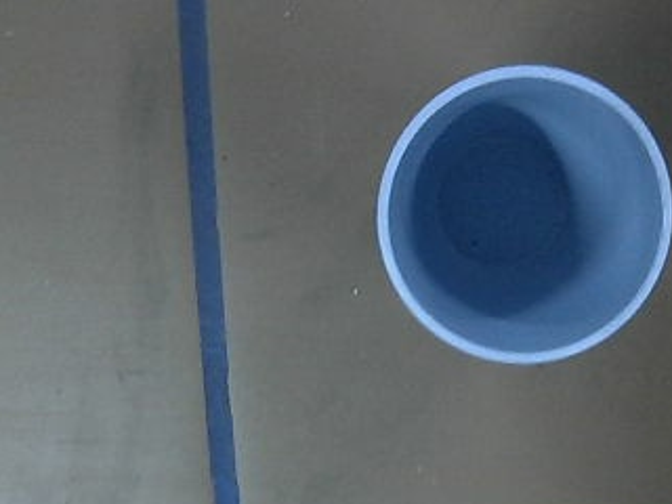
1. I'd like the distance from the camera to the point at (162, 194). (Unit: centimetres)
Roughly 37.1 centimetres from the viewpoint.
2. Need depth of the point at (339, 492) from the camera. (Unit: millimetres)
375 millimetres from the camera.
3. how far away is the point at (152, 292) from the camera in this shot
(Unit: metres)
0.375 metres, roughly.
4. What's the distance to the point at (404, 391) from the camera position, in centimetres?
It's about 36.9 centimetres away.
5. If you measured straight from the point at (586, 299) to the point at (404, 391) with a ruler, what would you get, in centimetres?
Around 9.7 centimetres.
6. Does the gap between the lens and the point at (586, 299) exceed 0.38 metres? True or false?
false
